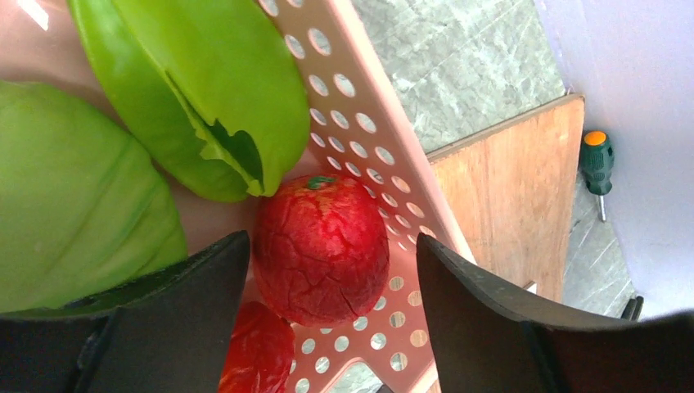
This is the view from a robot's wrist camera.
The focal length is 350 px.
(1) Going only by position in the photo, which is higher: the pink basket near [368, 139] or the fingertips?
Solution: The pink basket near [368, 139] is higher in the photo.
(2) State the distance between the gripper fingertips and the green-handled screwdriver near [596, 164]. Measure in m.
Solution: 0.314 m away.
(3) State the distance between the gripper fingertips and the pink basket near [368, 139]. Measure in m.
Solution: 0.047 m away.
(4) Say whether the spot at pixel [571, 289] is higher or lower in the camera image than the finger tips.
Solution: In the camera image, the spot at pixel [571, 289] appears lower than the finger tips.
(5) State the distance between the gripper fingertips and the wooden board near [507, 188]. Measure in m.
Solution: 0.187 m away.
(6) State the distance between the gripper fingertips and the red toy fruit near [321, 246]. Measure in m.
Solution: 0.019 m away.
